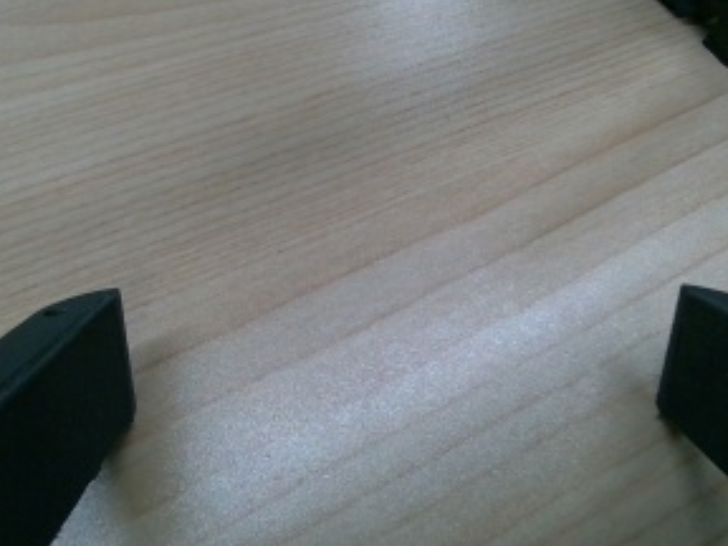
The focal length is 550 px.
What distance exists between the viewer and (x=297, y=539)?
77mm

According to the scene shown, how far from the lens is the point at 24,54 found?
0.115 meters

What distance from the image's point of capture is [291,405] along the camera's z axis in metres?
0.085

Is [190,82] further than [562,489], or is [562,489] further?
[190,82]

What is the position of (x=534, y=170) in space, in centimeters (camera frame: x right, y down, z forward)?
(3.3, -2.0, 10.7)

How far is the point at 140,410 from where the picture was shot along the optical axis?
83mm

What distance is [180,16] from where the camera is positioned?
122 mm

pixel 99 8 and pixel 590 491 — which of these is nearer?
pixel 590 491

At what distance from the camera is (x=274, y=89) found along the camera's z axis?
0.114 meters

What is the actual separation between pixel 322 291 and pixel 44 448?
48mm

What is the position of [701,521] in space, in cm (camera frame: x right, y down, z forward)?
(4.8, 3.6, 8.1)

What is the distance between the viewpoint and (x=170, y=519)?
7.7 cm

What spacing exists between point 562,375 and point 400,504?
0.108 ft

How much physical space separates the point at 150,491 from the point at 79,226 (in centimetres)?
4.9

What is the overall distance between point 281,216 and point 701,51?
3.93 inches

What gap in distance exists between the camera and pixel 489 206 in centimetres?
10.3

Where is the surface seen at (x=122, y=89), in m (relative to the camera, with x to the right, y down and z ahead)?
(-0.050, -0.038, 0.112)

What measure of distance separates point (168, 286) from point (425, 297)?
0.044 m

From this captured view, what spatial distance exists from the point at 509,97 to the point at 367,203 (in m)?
0.040

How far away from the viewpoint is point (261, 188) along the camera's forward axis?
102 mm
